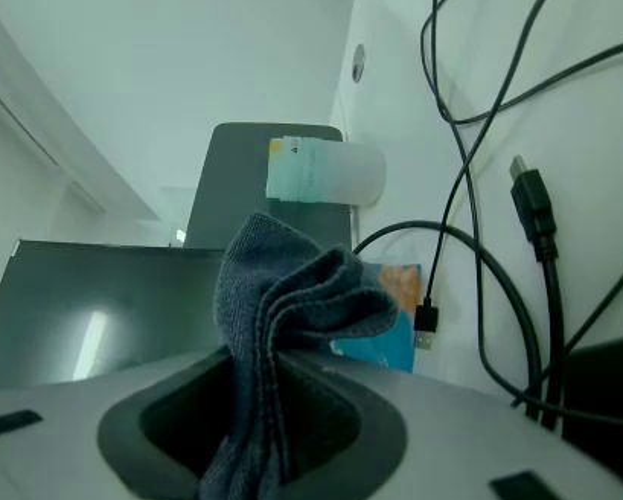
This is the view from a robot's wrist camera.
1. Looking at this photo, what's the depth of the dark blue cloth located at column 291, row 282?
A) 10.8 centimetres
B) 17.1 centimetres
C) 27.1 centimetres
A
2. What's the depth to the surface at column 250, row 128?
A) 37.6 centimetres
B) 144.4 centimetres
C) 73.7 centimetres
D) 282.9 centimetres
A
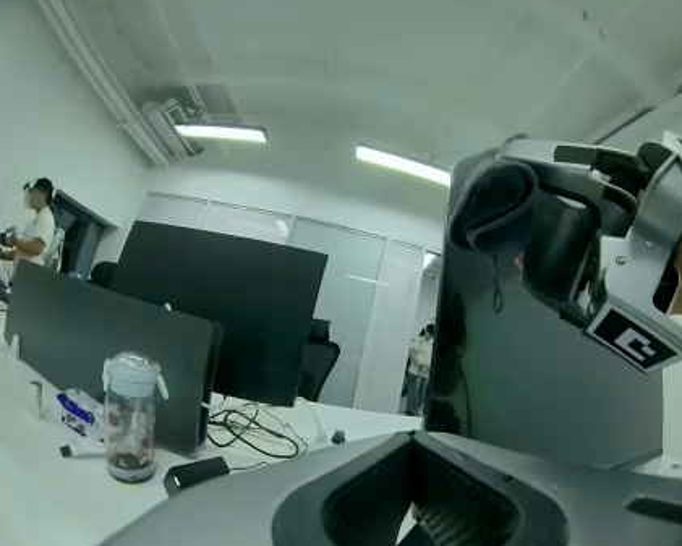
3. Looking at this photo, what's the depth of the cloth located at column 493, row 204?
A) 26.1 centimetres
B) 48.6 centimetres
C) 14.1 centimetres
C
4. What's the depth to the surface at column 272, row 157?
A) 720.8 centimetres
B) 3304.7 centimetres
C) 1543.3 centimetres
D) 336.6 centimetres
D
